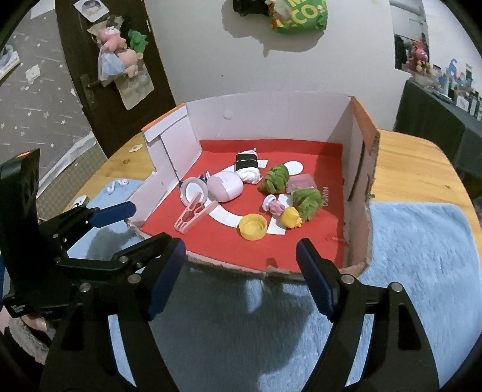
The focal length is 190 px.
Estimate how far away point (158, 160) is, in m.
0.269
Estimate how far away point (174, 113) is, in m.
0.277
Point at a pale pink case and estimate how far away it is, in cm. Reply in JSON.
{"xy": [225, 188], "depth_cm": 23.4}
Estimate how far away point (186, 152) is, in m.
0.324
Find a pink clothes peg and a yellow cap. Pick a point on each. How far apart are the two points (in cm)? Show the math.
Pink clothes peg: pixel (193, 216), depth ~ 22.8 cm
Yellow cap: pixel (252, 227), depth ~ 20.3 cm
Offset across the image ~ 7.3 cm
Depth offset = 22.8 - 20.3 = 2.5 cm
Distance = sqrt(offset across the image**2 + depth offset**2) = sqrt(7.3**2 + 2.5**2) = 7.7 cm
